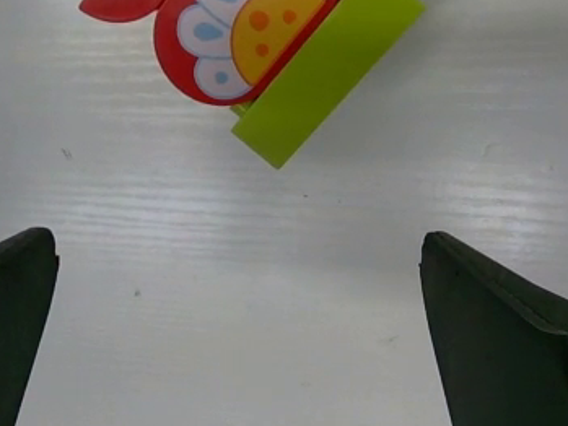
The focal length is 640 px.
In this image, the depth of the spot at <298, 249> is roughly 23.9 centimeters.
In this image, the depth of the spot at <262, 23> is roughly 17.5 centimeters.
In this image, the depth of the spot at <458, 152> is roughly 21.7 centimeters.
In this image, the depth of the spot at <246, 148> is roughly 22.5 centimeters.
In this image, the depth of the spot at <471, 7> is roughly 19.7 centimeters.
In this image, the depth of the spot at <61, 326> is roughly 26.6 centimeters.
